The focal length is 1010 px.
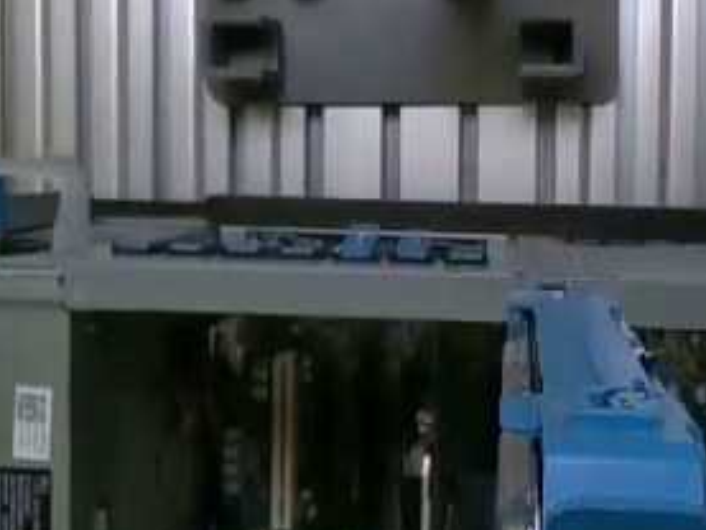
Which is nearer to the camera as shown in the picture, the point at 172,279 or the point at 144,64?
the point at 172,279

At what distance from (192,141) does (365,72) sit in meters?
0.095

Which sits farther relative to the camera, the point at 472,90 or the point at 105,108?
the point at 105,108

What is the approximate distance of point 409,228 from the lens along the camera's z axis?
1.615ft

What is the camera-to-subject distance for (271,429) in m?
0.513

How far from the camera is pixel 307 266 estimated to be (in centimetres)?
35.6

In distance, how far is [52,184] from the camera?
0.398m

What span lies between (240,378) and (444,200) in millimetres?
133

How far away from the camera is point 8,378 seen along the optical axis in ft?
1.231

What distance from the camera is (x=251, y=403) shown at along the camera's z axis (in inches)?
20.21

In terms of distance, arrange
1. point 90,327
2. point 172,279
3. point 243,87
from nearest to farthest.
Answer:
point 172,279 < point 90,327 < point 243,87

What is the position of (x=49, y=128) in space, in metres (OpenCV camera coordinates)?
(-0.152, -0.070, 0.534)

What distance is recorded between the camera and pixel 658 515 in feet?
0.326

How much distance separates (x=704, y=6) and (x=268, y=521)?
1.095ft

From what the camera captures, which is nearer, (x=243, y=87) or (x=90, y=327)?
(x=90, y=327)

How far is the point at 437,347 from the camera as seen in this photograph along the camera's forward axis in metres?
0.500

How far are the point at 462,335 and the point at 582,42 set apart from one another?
0.502 feet

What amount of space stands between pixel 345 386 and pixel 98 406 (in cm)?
14.4

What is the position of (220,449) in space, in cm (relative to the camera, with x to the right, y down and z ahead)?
(-6.4, 9.1, 51.9)

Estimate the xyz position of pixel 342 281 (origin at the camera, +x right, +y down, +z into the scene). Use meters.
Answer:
(-0.003, 0.005, 0.347)

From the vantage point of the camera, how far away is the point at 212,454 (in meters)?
0.520

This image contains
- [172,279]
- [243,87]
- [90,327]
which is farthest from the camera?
[243,87]

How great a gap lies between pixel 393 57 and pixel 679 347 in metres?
0.200
